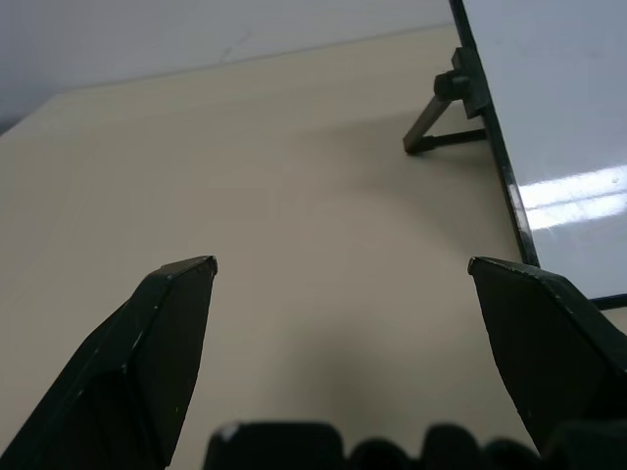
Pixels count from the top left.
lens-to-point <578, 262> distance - 16.4 cm.
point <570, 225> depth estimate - 16.8 cm.
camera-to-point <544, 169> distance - 17.6 cm.
